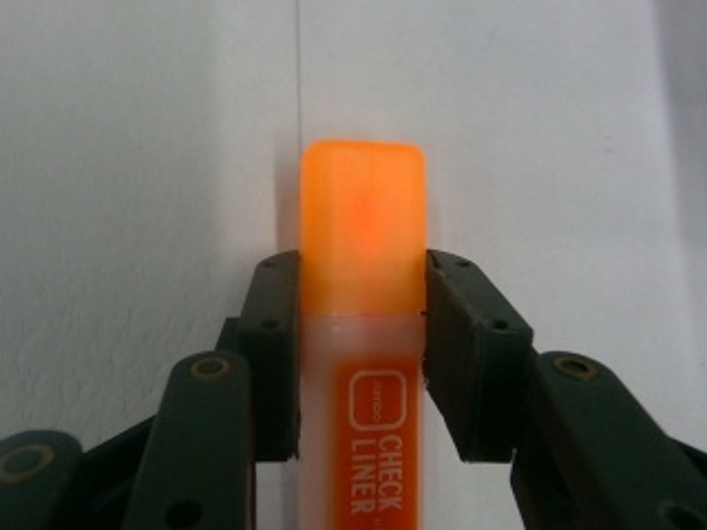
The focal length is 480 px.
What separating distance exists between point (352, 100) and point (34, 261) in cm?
8.4

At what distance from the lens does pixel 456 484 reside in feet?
0.395

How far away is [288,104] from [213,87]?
1.8 cm

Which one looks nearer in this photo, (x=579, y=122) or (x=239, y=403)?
(x=239, y=403)

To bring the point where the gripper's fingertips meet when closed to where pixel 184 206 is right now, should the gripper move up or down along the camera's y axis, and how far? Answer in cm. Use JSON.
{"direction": "up", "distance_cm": 2.0}

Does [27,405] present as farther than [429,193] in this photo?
No

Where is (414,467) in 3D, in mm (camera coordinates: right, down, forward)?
(11, 37, 88)

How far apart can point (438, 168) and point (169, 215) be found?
0.068 meters

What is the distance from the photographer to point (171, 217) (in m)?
0.108

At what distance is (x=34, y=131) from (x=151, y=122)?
26 mm

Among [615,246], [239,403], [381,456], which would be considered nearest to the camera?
[239,403]

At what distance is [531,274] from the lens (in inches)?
5.09

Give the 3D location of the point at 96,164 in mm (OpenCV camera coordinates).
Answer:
(-59, -23, 105)

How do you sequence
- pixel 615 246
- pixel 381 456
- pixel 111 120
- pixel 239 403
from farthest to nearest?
pixel 615 246 → pixel 111 120 → pixel 381 456 → pixel 239 403

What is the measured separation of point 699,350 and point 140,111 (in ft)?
0.526

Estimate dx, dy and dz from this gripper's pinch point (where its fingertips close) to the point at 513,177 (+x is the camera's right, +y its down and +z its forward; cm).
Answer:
(4.2, -3.0, 1.8)

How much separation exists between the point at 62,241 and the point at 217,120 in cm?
4.5

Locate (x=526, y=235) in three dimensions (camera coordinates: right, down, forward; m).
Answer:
(0.045, -0.008, 0.130)

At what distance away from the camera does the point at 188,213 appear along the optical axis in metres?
0.109

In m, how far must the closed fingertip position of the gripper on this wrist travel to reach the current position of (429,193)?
0.033

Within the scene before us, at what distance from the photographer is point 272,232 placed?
0.114m

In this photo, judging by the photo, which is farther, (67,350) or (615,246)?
(615,246)

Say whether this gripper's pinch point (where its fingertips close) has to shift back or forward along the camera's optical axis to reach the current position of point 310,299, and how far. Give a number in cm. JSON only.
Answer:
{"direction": "back", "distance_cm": 2.4}

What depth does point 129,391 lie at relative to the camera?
0.337 feet

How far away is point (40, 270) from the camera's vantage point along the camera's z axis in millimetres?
100

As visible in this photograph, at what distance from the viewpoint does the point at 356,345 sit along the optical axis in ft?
0.284

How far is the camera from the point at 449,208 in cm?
12.5
